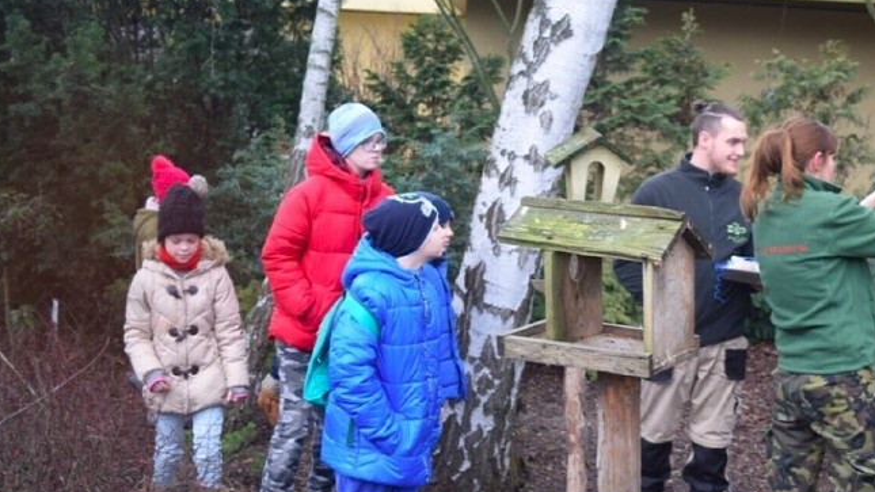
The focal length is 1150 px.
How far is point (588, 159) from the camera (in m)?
4.340
